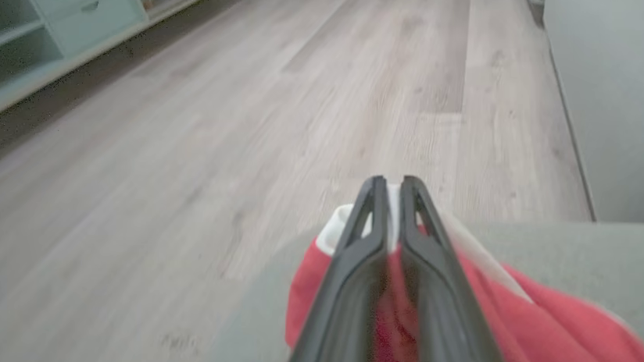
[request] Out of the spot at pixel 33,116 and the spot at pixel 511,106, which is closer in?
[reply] the spot at pixel 511,106
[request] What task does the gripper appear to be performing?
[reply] The gripper appears to be grasping or handling a red and white piece of fabric.
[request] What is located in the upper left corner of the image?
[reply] A pale piece of furniture with open compartments stands in the upper left corner.
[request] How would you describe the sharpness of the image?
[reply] The image is rather soft and blurry overall.
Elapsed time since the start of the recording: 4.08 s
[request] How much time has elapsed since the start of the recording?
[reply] The elapsed time since the start of the recording is 4.08 s.
